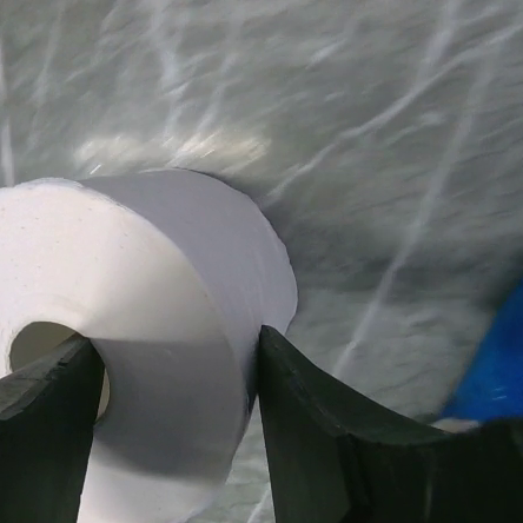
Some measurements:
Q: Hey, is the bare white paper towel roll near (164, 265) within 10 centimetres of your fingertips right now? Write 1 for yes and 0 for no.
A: 1
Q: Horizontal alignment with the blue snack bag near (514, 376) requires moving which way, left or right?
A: Going by the photo, right.
